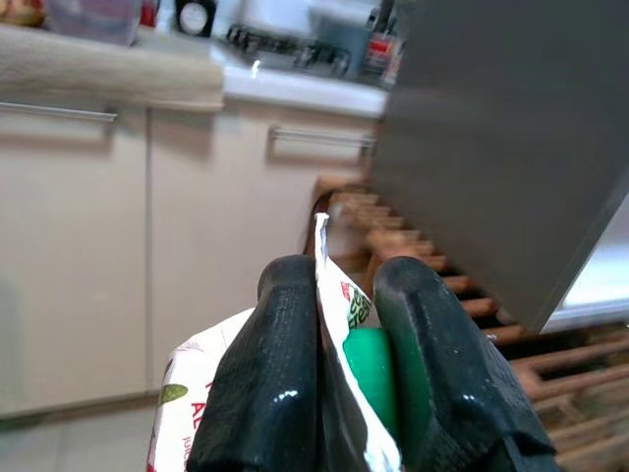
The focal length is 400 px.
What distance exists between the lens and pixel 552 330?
0.47m

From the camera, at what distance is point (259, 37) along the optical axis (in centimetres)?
90.6

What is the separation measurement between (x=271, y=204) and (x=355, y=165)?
18.1 cm

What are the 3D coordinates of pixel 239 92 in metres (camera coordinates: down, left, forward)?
(-0.224, 0.124, 0.630)

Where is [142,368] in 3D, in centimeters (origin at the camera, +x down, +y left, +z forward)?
(29.0, 38.3, 86.6)

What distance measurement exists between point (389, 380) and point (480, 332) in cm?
1.8

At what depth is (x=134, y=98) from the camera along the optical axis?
579mm

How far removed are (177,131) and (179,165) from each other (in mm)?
58

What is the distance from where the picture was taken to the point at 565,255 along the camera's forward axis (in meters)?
0.43

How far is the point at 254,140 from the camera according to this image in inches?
27.11

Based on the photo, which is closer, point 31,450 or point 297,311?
point 297,311

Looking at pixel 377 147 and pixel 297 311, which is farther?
pixel 377 147

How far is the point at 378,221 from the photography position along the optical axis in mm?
651

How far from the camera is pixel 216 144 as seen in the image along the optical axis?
66.9 centimetres

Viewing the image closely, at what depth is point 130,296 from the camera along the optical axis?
2.500 ft

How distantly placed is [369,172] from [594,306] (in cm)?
42.4

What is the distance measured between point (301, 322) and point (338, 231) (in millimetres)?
644

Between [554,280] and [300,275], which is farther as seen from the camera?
[554,280]

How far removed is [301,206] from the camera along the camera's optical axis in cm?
79.6

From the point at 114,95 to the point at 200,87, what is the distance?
12.2 cm

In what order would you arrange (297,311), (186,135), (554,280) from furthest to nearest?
(186,135) > (554,280) > (297,311)

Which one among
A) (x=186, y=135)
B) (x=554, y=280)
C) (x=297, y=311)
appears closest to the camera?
(x=297, y=311)

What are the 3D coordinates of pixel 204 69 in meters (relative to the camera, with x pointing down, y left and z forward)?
(-0.247, 0.169, 0.596)
